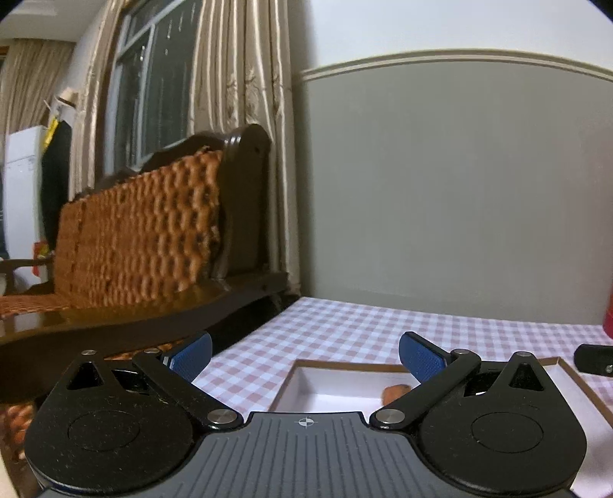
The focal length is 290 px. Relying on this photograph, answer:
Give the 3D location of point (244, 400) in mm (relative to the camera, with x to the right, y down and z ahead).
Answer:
(-70, 154, 292)

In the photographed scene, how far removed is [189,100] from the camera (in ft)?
2.244

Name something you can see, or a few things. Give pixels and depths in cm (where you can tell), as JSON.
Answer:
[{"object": "orange-brown fruit", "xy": [396, 391]}, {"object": "box", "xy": [290, 379], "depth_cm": 27.4}]

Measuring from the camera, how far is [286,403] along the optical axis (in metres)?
0.251

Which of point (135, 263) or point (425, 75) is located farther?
point (135, 263)

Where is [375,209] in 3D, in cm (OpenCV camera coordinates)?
(14.8, -11.6, 59.2)

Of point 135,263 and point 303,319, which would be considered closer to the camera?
point 303,319

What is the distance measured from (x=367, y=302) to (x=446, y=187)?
0.309 m

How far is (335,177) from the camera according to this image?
623mm

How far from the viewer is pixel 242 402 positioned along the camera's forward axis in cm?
29.0

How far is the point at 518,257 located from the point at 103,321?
0.690m

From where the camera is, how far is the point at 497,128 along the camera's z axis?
16.70 inches

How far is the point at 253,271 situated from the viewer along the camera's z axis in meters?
0.606

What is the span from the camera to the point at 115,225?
79.7 centimetres

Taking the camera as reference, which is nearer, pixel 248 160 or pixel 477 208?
pixel 477 208

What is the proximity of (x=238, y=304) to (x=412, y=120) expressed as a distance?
504mm

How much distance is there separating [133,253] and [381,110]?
28.50 inches

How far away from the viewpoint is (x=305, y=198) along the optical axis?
0.669 meters
